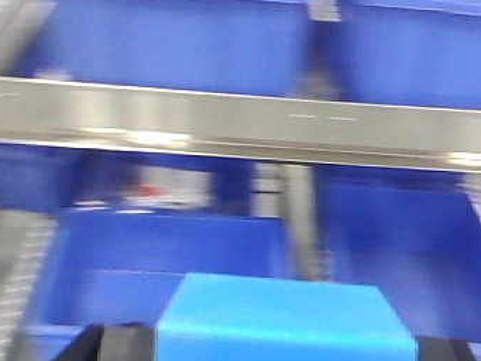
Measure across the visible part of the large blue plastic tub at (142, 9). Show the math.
Physical size ≈ 33.7 cm
Edge pixels: (54, 9), (306, 9)
Apparent size = 306 - 54 = 252 px
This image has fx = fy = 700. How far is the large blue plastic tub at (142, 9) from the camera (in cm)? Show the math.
Depth = focal length · physical size / apparent size = 700 · 33.7 / 252 = 93.6 cm
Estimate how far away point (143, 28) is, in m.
0.937
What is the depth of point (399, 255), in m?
1.531
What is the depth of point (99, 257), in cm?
134.0
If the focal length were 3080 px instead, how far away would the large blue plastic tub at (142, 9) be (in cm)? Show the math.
Depth = focal length · physical size / apparent size = 3080 · 33.7 / 252 = 411.9 cm
